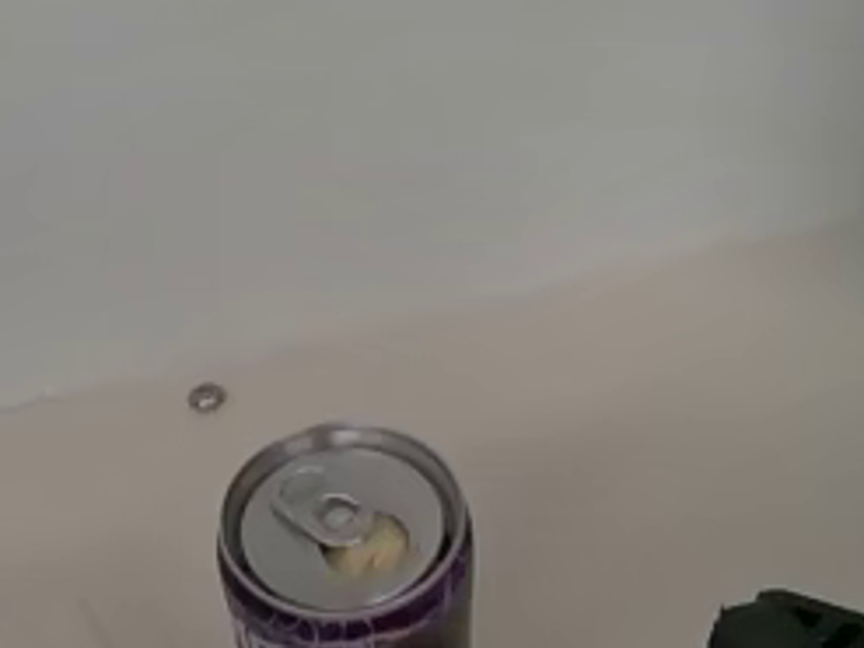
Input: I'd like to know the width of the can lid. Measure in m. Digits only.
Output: 0.05
